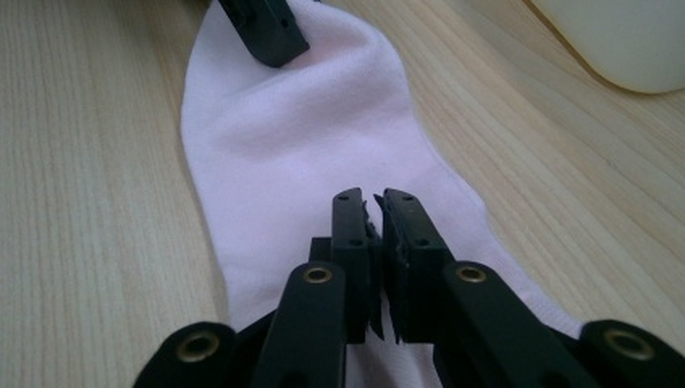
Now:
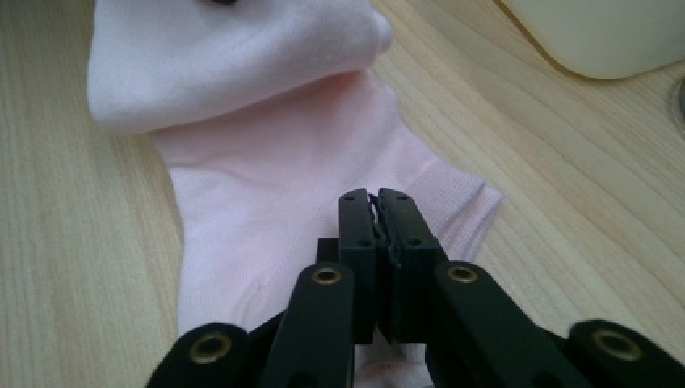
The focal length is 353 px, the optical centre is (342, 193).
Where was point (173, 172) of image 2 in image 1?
moved
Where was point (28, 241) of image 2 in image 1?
[95, 208]
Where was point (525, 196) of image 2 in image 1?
[573, 196]
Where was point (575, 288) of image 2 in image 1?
[626, 285]
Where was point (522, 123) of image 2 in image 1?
[567, 129]
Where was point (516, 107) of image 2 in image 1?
[560, 113]
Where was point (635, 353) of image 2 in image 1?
on the gripper
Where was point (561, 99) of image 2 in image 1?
[603, 109]
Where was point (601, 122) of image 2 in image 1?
[643, 132]
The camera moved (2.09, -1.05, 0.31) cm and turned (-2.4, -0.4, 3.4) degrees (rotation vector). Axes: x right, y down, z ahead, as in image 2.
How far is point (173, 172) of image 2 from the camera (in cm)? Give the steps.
In image 1: it moved, so can't triangulate
Depth by eye ≈ 12.2 cm
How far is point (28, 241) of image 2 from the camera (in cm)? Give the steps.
In image 1: (95, 208)
Lens distortion: small
Without the rotation = (95, 208) rotated by (2.4, 0.4, -3.4) degrees = (100, 208)
Disparity in x = 100 - 28 = 72 px
Pixels from centre = 100 - 342 = -242 px
Depth = (focal length * move right - pixels from centre * move ahead) / disparity = (353 * 2.09 - (-242) * 0.31) / 72 = (737.77 - (-75.02)) / 72 = 812.79 / 72 = 11.3 cm
